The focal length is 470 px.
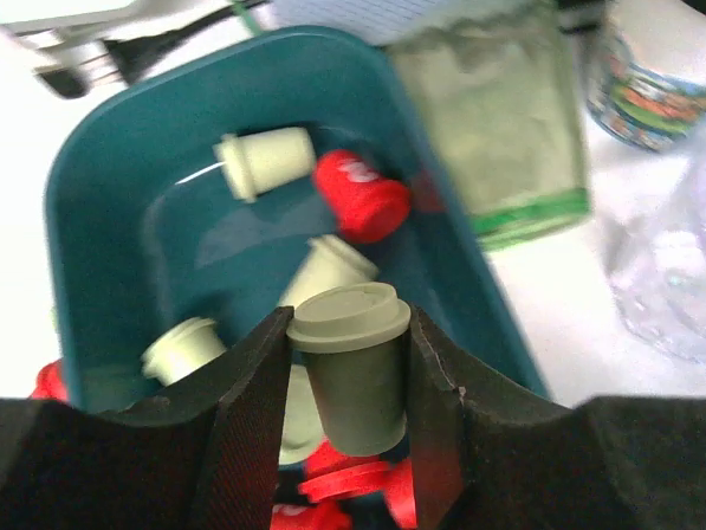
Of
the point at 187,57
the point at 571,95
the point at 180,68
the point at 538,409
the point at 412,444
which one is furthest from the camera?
the point at 187,57

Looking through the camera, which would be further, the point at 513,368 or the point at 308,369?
the point at 513,368

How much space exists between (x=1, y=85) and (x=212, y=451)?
0.363 metres

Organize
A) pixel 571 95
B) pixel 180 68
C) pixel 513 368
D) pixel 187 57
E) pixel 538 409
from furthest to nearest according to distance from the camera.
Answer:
pixel 187 57
pixel 180 68
pixel 571 95
pixel 513 368
pixel 538 409

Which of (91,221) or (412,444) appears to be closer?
(412,444)

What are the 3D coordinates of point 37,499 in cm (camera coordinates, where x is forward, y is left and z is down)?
(3.2, 2.2, 1.7)

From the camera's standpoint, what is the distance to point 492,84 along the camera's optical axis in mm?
182

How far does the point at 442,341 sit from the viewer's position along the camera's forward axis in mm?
112

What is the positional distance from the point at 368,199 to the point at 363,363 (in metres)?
0.107

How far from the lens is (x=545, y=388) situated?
154 mm

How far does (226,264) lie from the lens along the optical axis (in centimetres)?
24.7

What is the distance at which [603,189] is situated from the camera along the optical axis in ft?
0.771

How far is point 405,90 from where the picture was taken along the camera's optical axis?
190mm

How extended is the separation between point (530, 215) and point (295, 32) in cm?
12.8

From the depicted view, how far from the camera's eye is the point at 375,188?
0.213m

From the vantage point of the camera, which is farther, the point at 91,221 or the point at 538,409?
the point at 91,221

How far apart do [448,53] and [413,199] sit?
0.213ft

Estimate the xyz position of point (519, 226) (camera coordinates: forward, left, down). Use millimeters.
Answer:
(184, -66, -15)

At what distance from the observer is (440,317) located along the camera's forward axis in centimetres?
22.4

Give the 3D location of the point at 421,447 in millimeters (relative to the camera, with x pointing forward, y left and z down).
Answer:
(102, -15, 40)

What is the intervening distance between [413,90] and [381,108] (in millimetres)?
22

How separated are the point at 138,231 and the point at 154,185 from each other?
0.027 metres

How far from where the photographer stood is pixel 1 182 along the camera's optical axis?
0.286 m
